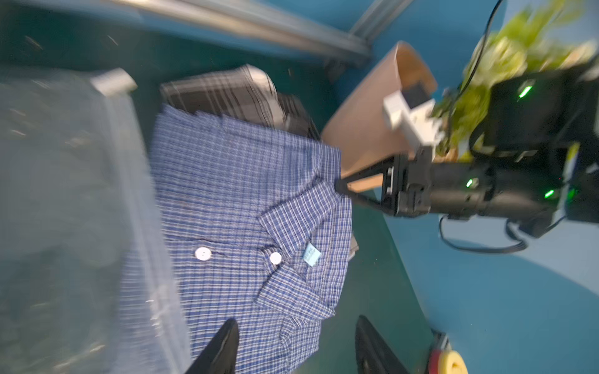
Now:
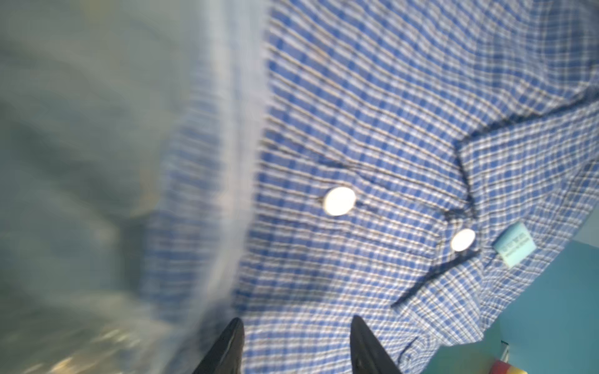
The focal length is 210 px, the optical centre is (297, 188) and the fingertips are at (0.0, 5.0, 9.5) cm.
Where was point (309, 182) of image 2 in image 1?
[186, 248]
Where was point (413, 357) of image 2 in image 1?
[289, 335]
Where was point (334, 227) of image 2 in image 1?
[205, 265]
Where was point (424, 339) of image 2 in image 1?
[289, 319]
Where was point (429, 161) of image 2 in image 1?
[246, 227]
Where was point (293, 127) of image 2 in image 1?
[175, 231]
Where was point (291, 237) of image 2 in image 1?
[184, 273]
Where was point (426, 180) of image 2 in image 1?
[246, 236]
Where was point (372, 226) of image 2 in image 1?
[225, 261]
